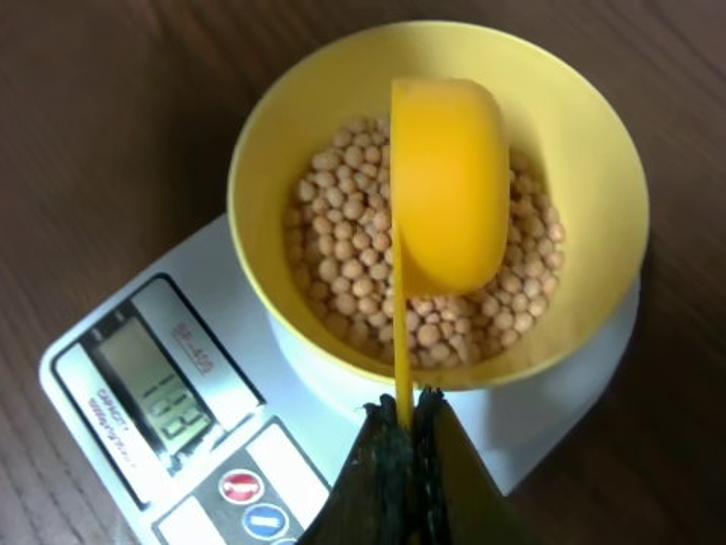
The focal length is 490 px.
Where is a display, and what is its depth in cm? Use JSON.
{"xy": [177, 418], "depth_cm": 17.6}
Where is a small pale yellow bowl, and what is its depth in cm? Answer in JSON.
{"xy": [563, 126], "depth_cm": 15.7}
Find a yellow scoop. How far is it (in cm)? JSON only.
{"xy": [449, 146], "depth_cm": 11.9}
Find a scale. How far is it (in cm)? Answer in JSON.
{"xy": [214, 421], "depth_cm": 17.6}
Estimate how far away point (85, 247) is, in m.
0.22
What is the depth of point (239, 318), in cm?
18.5
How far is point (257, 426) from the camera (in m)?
0.17
